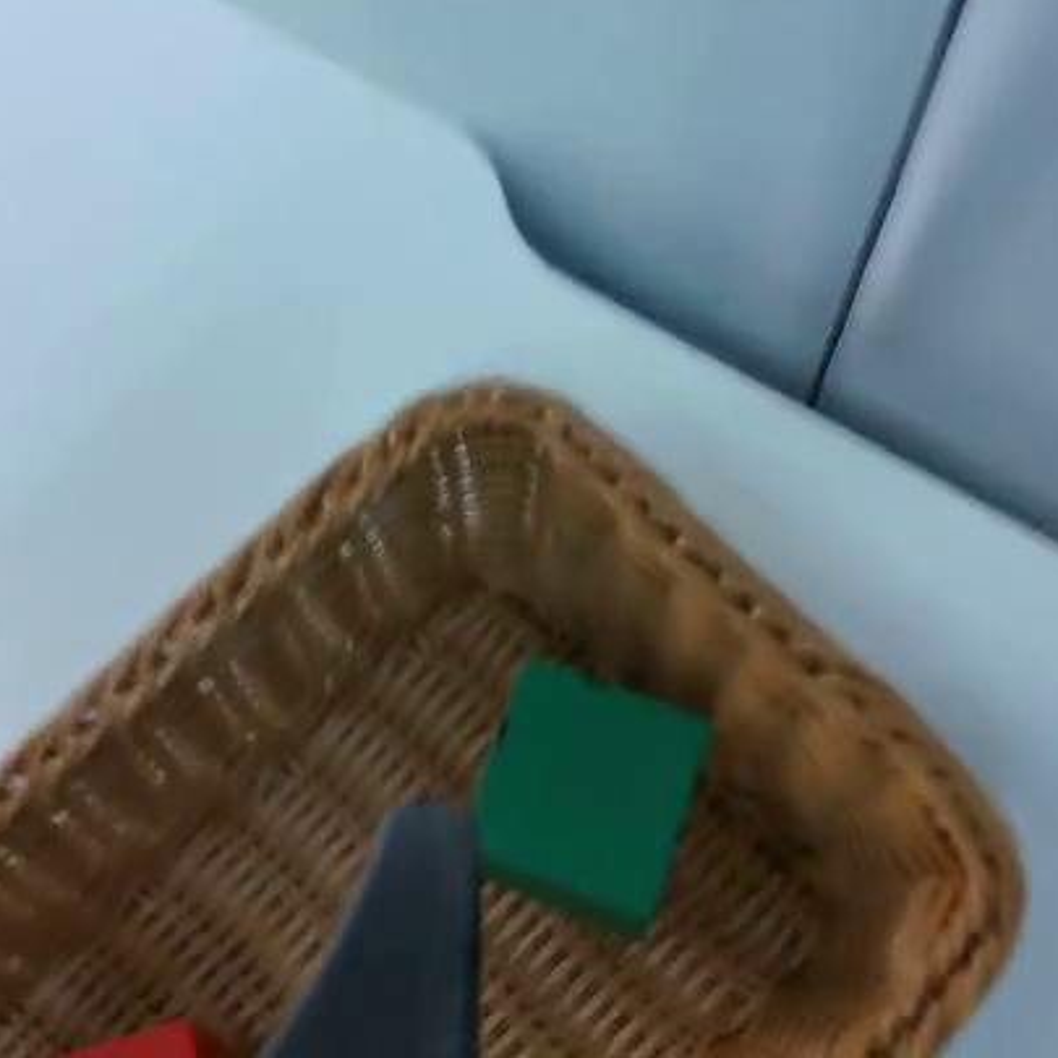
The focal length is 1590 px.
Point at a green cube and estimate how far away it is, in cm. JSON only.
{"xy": [594, 792], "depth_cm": 37.7}
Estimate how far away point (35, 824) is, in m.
0.394
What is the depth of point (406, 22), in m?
0.488
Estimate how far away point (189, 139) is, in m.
0.528
